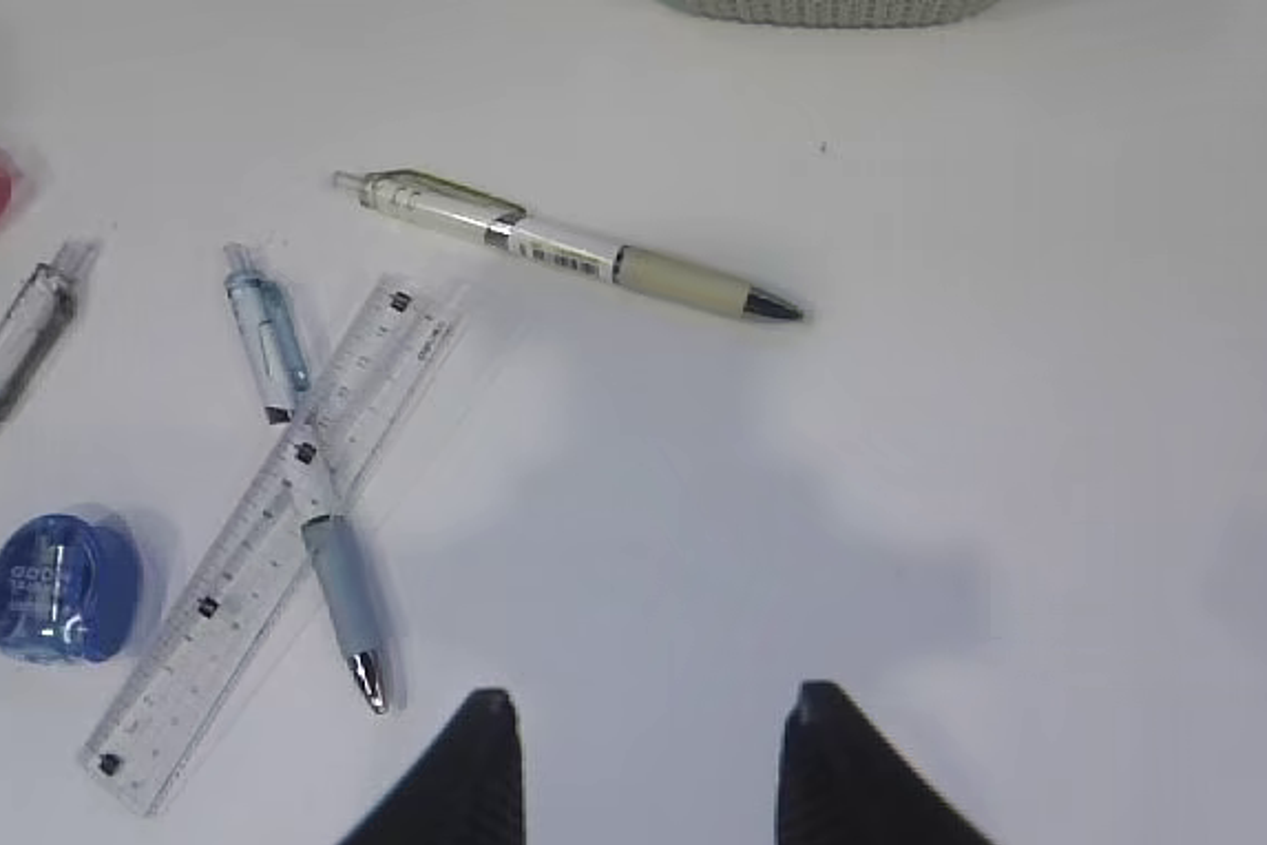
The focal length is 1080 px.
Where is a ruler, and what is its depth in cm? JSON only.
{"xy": [390, 355], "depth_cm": 31.9}
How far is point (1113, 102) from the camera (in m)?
0.310
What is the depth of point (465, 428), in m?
0.310
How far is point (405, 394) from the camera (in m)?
0.315
